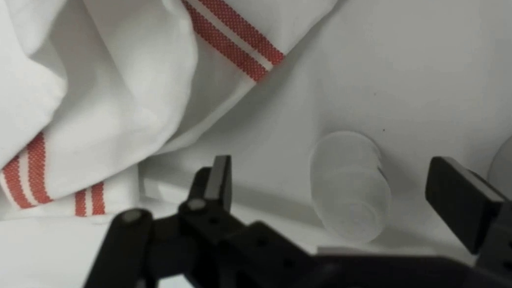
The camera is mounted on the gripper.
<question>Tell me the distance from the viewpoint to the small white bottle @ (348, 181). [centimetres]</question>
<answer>Depth: 17.5 centimetres.</answer>
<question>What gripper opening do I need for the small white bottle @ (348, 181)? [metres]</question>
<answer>Approximately 0.037 metres.</answer>
